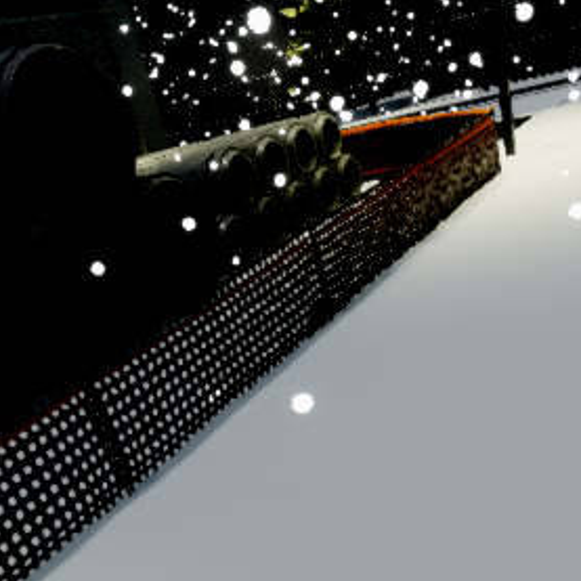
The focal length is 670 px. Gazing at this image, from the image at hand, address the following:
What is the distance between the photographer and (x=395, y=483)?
4.23 metres

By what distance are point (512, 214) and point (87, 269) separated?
592 cm

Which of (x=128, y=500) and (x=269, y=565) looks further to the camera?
(x=128, y=500)

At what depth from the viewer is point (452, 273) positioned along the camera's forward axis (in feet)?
26.4

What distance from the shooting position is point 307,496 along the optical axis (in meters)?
4.34

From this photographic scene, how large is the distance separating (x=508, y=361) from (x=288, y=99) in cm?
3671

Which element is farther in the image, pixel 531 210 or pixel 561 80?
pixel 561 80

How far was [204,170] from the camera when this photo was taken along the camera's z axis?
38.0 feet

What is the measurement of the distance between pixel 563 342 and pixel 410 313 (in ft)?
6.19

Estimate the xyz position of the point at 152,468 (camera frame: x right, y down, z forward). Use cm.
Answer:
(-113, 147, 527)

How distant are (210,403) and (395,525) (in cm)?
239

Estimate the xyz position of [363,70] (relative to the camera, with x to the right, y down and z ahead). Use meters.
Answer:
(3.56, -10.29, 35.36)

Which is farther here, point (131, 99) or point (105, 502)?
point (131, 99)

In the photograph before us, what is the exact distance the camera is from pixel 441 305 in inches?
282

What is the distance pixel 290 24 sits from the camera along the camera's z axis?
39914mm

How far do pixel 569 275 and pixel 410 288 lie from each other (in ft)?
5.66

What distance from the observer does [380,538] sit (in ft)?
12.2

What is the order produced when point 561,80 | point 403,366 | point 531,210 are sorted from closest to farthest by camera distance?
point 403,366, point 531,210, point 561,80

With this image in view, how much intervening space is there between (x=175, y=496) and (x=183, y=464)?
46cm

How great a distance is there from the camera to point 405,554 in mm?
3533

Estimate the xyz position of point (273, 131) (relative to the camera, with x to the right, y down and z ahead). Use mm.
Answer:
(-322, -2867, 13491)

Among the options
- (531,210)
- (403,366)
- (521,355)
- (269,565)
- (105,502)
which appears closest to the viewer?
(269,565)

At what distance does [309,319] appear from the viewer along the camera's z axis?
713 cm
